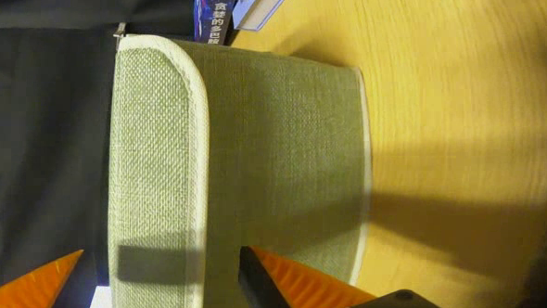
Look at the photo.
Pixel <104, 79> or the green fabric storage box at <234, 193>, farther from camera?
(A) the green fabric storage box at <234, 193> (B) pixel <104, 79>
Answer: B
Could you estimate how far pixel <127, 222> is from the camera?
(A) 14 centimetres (B) 25 centimetres (C) 8 centimetres (D) 4 centimetres
Answer: A
distance the green fabric storage box at <234, 193> and pixel <300, 10>
(A) 15 centimetres (B) 24 centimetres
Answer: B
Can you tell how far pixel <21, 13> is from the camera?
(A) 72 centimetres (B) 51 centimetres (C) 37 centimetres
Answer: A
How far is pixel <4, 29> from where the picture was taken?
(A) 47 centimetres (B) 30 centimetres (C) 74 centimetres
Answer: C
Please give distance of pixel <4, 29> from pixel <104, 79>.
(A) 33 centimetres (B) 154 centimetres (C) 55 centimetres (D) 92 centimetres
Answer: C
